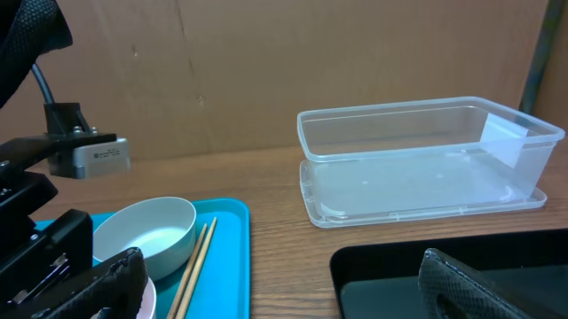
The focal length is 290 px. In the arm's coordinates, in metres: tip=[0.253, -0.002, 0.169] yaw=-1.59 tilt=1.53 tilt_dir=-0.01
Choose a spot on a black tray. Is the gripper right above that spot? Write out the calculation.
Black tray: pixel (521, 258)
Going straight down, the gripper lands: below the picture
Error right in the picture ≈ 0.232 m
Error up in the picture ≈ 0.150 m
Picture right, in the arm's axes = (cos(yaw), sin(yaw)) = (cos(-1.59), sin(-1.59)) = (-0.019, -1.000)
Picture up, in the arm's axes = (-sin(yaw), cos(yaw)) = (1.000, -0.019)
Move = error right × picture right + error up × picture up = 0.232 × (-0.019, -1.000) + 0.150 × (1.000, -0.019) = (0.146, -0.235) m
New position = tip + move = (0.253, -0.002) + (0.146, -0.235) = (0.399, -0.237) m
Distance to move = √(0.146² + (-0.235)²) = 0.277 m
Lined up (within 0.02 m)? 0.277 ≥ 0.02, so no
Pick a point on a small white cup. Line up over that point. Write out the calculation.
Small white cup: pixel (153, 226)
Going straight down, the gripper lands: below the picture
Error right in the picture ≈ -0.199 m
Error up in the picture ≈ 0.245 m
Picture right, in the arm's axes = (cos(yaw), sin(yaw)) = (cos(-1.59), sin(-1.59)) = (-0.019, -1.000)
Picture up, in the arm's axes = (-sin(yaw), cos(yaw)) = (1.000, -0.019)
Move = error right × picture right + error up × picture up = -0.199 × (-0.019, -1.000) + 0.245 × (1.000, -0.019) = (0.249, 0.194) m
New position = tip + move = (0.253, -0.002) + (0.249, 0.194) = (0.502, 0.192) m
Distance to move = √(0.249² + 0.194²) = 0.316 m
Lined up before moving (within 0.02 m)? 0.316 ≥ 0.02, so no
